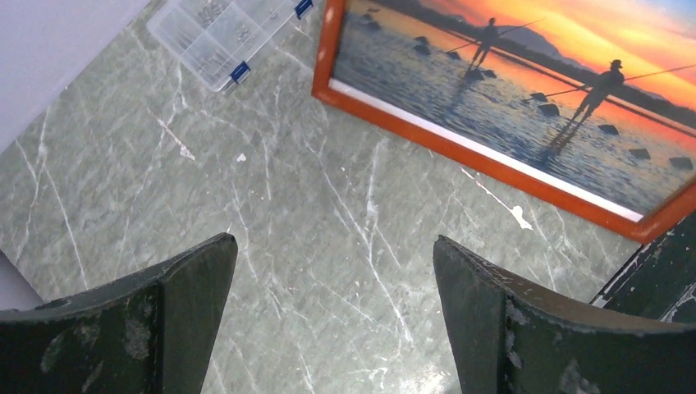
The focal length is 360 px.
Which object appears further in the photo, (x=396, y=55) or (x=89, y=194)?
(x=89, y=194)

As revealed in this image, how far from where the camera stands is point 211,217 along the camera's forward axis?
1.520 ft

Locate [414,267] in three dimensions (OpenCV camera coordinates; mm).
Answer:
(82, 83, 432)

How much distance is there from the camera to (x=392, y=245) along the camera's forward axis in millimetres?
438

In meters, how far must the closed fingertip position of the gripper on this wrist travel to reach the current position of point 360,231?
0.296

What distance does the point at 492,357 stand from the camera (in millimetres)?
89

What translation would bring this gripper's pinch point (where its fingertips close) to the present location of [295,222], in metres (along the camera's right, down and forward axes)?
(-0.059, 0.011, 0.303)

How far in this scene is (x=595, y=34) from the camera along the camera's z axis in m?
0.314

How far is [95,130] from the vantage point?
0.494 m

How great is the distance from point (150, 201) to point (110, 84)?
0.602 feet

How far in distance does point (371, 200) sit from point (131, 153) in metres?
0.336

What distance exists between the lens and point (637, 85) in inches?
12.72

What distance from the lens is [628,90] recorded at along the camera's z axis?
328mm

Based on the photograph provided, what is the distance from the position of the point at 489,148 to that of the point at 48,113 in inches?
23.92

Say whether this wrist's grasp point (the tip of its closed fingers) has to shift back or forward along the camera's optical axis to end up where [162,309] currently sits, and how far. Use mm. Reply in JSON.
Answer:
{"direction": "back", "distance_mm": 59}

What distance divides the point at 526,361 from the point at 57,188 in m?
0.608

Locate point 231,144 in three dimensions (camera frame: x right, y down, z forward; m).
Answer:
(-0.155, -0.073, 0.473)

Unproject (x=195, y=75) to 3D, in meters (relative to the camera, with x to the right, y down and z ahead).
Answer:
(-0.192, -0.157, 0.446)

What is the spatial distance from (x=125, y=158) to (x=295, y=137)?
0.783 feet

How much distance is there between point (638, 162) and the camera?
360 millimetres

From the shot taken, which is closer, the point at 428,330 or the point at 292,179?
the point at 428,330

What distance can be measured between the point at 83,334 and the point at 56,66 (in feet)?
1.917

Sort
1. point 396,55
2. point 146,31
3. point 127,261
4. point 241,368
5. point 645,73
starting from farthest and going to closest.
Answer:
point 146,31
point 127,261
point 241,368
point 396,55
point 645,73

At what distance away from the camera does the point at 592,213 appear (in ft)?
1.318

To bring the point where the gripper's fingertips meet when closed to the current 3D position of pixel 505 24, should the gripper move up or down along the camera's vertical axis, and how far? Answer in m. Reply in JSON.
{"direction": "up", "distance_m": 0.186}

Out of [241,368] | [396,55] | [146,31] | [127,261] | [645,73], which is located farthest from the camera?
[146,31]

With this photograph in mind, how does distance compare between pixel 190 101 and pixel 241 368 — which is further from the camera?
pixel 190 101
